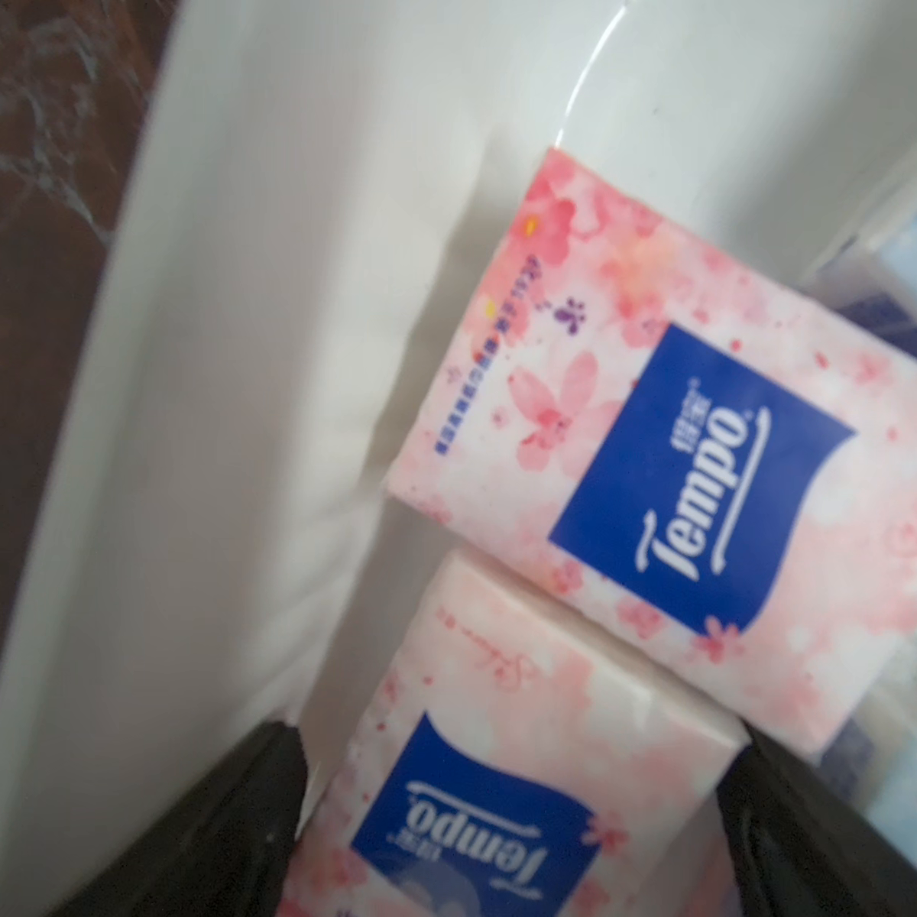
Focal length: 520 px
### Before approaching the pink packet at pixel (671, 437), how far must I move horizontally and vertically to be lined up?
0.022 metres right, 0.058 metres up

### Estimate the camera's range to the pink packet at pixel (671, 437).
0.070 metres

